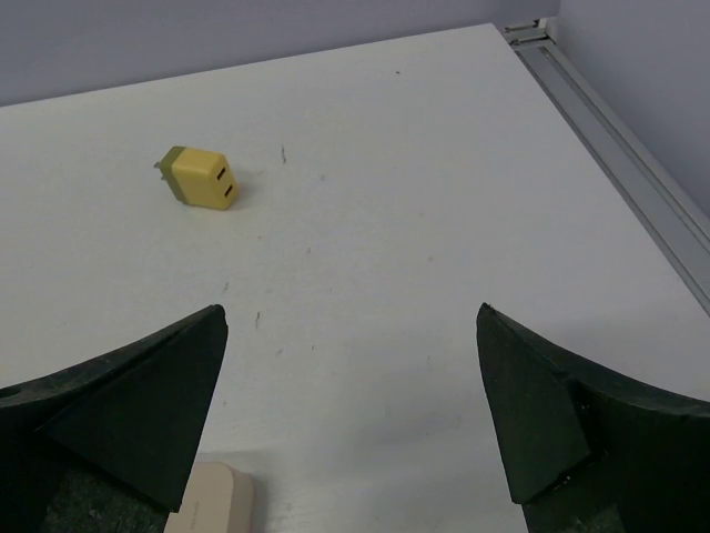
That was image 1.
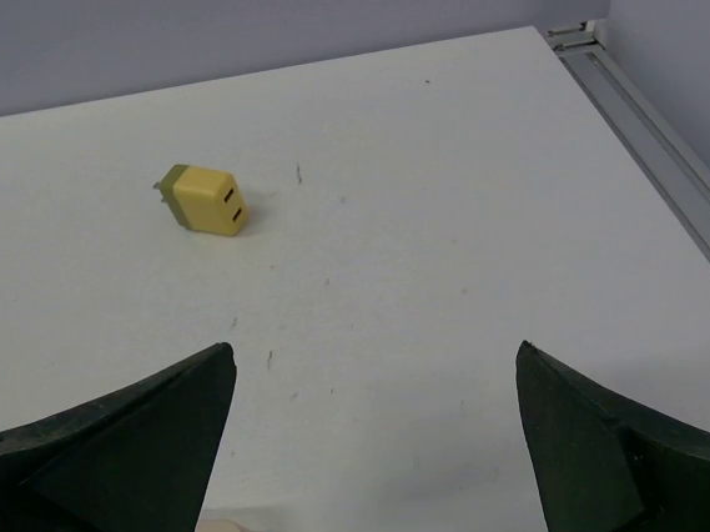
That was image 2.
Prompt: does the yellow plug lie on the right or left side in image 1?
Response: Left

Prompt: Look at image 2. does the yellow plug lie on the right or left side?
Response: Left

